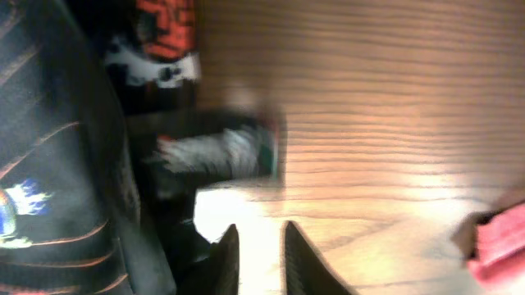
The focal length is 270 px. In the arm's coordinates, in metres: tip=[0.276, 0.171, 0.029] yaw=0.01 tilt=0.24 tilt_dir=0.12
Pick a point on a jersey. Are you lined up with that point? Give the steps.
Jersey: pixel (57, 164)
Where the gripper would land: (240, 183)
Error right in the picture: about -0.058 m
Error up in the picture: about 0.034 m
Picture right, in the arm's axes = (cos(yaw), sin(yaw)) = (cos(0.01), sin(0.01)) = (1.000, 0.010)
Picture up, in the arm's axes = (-sin(yaw), cos(yaw)) = (-0.010, 1.000)
Move = error right * picture right + error up * picture up = -0.058 * (1.000, 0.010) + 0.034 * (-0.010, 1.000) = (-0.058, 0.033) m
Goal = tip + move = (0.276, 0.171) + (-0.058, 0.033) = (0.218, 0.204) m
Length of the move = sqrt((-0.058)^2 + 0.033^2) = 0.067 m
Lined up (within 0.02 m)? 0.067 >= 0.02, so no
